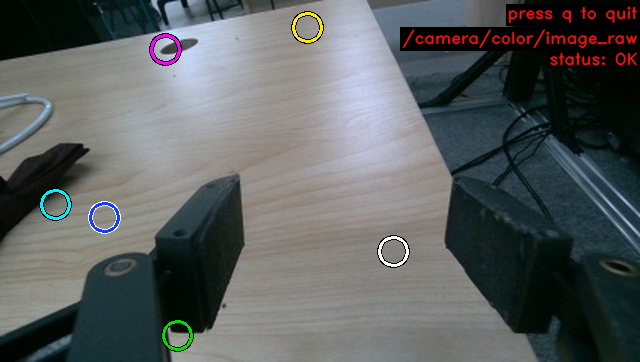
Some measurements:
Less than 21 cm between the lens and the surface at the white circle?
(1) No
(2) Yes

(2) Yes

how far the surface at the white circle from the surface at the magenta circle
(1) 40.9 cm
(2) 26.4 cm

(1) 40.9 cm

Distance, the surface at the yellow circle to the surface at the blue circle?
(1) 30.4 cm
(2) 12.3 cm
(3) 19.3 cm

(1) 30.4 cm

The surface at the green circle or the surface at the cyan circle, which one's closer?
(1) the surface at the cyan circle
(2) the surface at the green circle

(2) the surface at the green circle

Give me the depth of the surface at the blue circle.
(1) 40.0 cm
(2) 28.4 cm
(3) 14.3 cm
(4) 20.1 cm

(4) 20.1 cm

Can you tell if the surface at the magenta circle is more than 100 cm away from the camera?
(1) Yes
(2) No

(2) No

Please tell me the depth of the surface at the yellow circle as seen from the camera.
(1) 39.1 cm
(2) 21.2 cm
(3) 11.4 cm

(1) 39.1 cm

